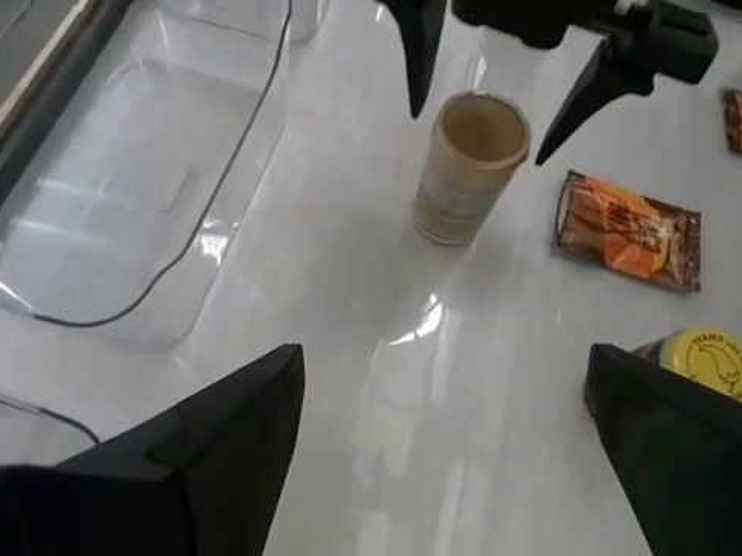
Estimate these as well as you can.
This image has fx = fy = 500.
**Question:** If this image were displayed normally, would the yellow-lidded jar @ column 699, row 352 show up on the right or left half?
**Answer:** Right.

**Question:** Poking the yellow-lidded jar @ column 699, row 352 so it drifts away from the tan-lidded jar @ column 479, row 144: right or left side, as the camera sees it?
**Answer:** Left.

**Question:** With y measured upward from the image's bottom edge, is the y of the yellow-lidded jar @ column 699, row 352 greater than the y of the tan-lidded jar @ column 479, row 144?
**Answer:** No.

